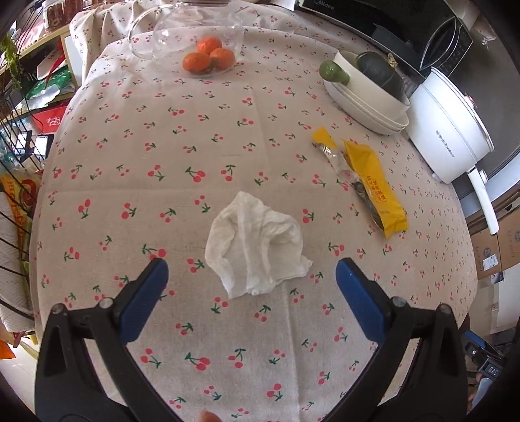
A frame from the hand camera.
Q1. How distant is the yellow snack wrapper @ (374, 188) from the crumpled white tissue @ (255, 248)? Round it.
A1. 0.17 meters

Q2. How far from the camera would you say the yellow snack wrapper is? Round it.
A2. 0.21 meters

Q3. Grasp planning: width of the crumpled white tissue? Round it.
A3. 0.07 meters

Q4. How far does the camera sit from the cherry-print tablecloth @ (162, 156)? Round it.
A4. 0.17 meters

